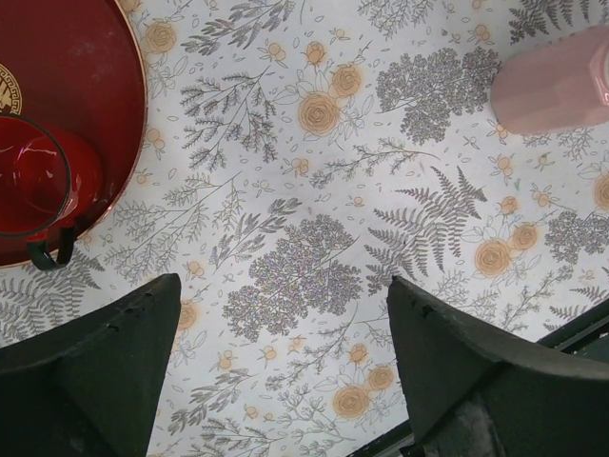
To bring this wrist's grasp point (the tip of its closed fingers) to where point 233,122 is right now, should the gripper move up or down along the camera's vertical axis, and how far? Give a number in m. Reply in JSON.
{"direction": "up", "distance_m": 0.121}

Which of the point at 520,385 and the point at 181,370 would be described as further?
the point at 181,370

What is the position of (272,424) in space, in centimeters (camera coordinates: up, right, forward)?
(-21.0, -3.4, 43.4)

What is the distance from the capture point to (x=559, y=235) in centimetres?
44.7

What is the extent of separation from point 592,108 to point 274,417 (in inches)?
15.96

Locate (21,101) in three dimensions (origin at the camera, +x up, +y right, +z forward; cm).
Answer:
(11.4, -25.4, 35.4)

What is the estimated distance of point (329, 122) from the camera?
39.8 cm

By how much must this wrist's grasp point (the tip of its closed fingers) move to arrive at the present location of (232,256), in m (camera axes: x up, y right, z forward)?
(-0.007, -0.063, 0.255)

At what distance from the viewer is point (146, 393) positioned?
0.11 metres

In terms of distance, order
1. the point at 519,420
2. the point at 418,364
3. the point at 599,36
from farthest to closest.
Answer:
the point at 599,36 > the point at 418,364 > the point at 519,420

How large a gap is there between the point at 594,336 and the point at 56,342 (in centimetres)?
55.2

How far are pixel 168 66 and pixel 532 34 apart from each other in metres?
0.35

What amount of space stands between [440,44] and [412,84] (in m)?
0.05

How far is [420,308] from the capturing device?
0.372 feet

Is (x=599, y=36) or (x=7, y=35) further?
(x=7, y=35)

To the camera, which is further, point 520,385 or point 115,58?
point 115,58

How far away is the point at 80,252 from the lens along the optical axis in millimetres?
383

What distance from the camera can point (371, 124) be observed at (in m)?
0.40

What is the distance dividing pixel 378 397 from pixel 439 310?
14.88 inches

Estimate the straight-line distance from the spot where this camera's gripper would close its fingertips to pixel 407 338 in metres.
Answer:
0.05

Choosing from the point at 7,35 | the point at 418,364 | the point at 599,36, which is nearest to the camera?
the point at 418,364

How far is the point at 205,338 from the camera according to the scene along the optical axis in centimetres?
41.1

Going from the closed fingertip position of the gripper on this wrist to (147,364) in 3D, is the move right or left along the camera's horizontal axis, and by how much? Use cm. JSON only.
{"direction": "left", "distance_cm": 3.6}

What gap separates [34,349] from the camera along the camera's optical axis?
78mm

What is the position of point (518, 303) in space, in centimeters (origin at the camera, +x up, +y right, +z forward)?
(-8.1, 23.2, 45.2)

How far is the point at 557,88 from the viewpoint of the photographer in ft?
1.10

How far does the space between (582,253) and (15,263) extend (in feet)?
1.87
